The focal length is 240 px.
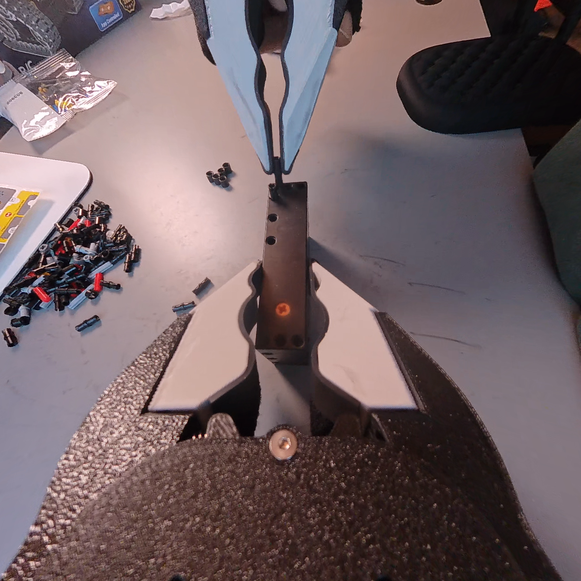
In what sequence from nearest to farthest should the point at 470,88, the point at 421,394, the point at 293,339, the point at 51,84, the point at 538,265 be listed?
the point at 421,394
the point at 293,339
the point at 538,265
the point at 470,88
the point at 51,84

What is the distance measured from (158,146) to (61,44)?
0.286m

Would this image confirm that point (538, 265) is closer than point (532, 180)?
Yes

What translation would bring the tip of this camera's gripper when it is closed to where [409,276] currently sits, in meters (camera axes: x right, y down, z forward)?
(0.088, 0.004, 0.028)

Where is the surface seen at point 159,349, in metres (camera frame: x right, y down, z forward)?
(-0.043, 0.019, 0.079)

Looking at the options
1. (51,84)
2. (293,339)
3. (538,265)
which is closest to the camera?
(293,339)

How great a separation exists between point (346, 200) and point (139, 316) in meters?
0.195

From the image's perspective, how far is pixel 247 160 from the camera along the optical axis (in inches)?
9.74

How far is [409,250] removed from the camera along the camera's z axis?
190 millimetres

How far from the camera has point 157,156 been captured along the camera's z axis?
0.263 metres

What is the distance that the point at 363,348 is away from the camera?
81mm

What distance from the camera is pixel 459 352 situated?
0.514 ft

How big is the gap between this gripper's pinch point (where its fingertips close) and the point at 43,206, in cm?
26.8

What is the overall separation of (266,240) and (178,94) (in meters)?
0.306

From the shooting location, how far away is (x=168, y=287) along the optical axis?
196mm

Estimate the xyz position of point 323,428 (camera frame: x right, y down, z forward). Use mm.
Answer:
(19, 82, 146)

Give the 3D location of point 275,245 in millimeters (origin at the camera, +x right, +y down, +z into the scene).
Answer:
(-8, -25, 135)

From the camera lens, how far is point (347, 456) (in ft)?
0.165

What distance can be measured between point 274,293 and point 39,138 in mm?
388

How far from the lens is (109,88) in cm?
30.4

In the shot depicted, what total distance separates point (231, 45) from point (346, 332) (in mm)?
146

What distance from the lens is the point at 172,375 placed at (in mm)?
71

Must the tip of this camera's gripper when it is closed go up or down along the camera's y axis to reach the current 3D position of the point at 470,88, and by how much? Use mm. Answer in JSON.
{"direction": "up", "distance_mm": 177}

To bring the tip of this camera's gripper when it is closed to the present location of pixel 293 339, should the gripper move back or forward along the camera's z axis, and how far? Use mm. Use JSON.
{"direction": "back", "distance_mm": 39}

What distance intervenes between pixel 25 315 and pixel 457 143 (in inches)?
15.79

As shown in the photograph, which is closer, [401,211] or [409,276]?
[409,276]

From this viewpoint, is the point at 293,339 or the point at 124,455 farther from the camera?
the point at 293,339
